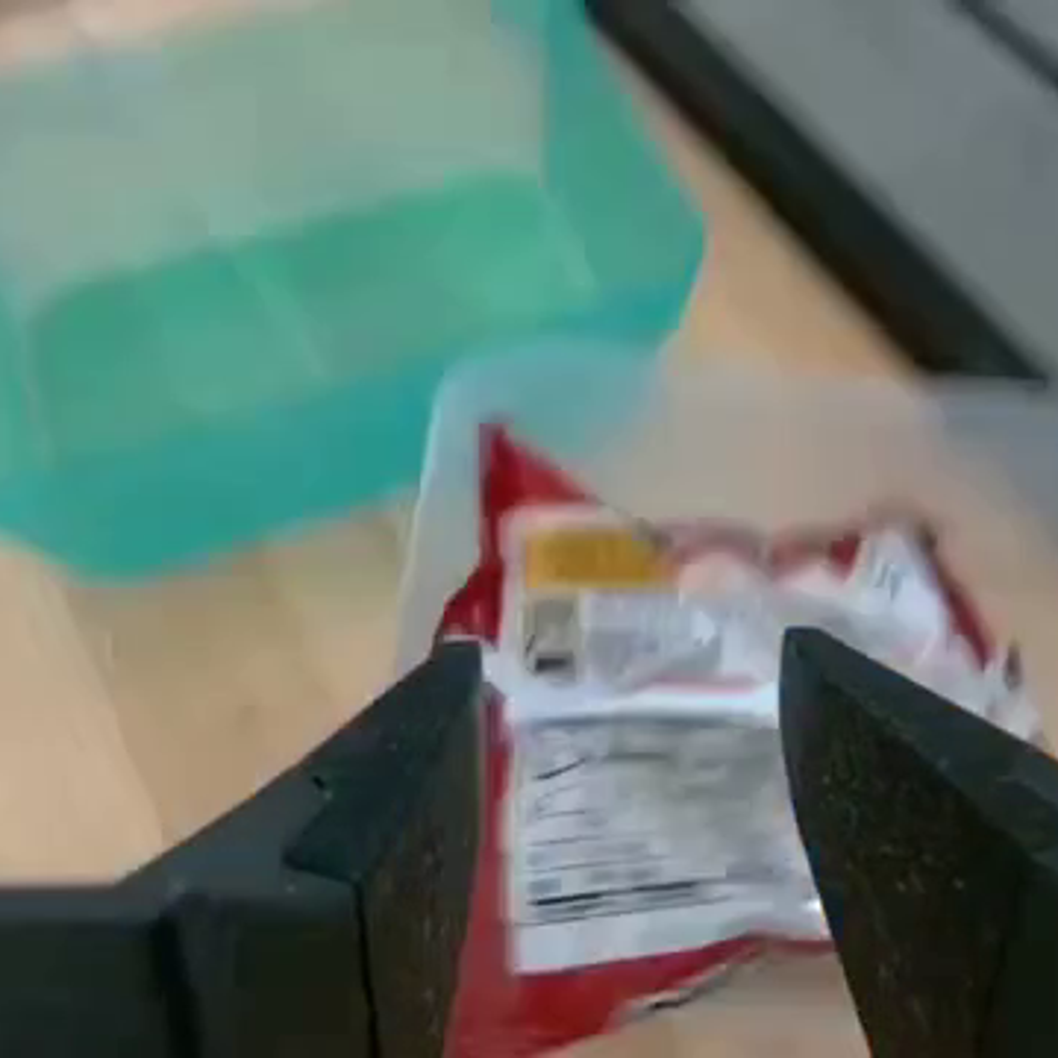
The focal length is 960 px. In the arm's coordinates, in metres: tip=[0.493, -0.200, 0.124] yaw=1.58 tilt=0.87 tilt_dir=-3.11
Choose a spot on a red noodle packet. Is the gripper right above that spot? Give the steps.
Red noodle packet: at (671, 747)
Going straight down, the gripper lands at: (608, 818)
Gap right in the image ≈ 0.012 m
Gap up in the image ≈ 0.012 m
Image right, in the arm's axes = (cos(yaw), sin(yaw)) = (cos(1.58), sin(1.58)) = (-0.009, 1.000)
Image up, in the arm's axes = (-sin(yaw), cos(yaw)) = (-1.000, -0.009)
Move = gap right × image right + gap up × image up = 0.012 × (-0.009, 1.000) + 0.012 × (-1.000, -0.009) = (-0.012, 0.012) m
New position = tip + move = (0.493, -0.200) + (-0.012, 0.012) = (0.481, -0.188) m
Distance to move = √((-0.012)² + 0.012²) = 0.017 m
Lined up (within 0.02 m)? 0.017 < 0.02, so yes
